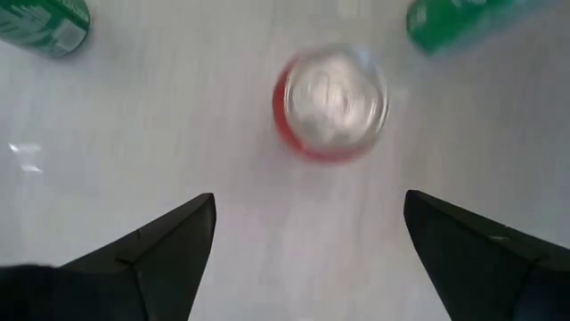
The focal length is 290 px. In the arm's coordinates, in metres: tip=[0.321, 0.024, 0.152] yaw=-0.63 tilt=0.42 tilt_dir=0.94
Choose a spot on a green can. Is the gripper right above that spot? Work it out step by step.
Green can: pixel (44, 25)
Going straight down, the gripper lands at: (295, 190)
Error right in the image ~ -0.188 m
Error up in the image ~ 0.122 m
Image right, in the arm's axes = (cos(yaw), sin(yaw)) = (cos(-0.63), sin(-0.63)) = (0.808, -0.589)
Image up, in the arm's axes = (-sin(yaw), cos(yaw)) = (0.589, 0.808)
Move = error right * image right + error up * image up = -0.188 * (0.808, -0.589) + 0.122 * (0.589, 0.808) = (-0.080, 0.209) m
Target = tip + move = (0.321, 0.024) + (-0.080, 0.209) = (0.241, 0.233) m
Distance to move = sqrt((-0.080)**2 + 0.209**2) = 0.224 m
Lined up (within 0.02 m)? 0.224 >= 0.02, so no
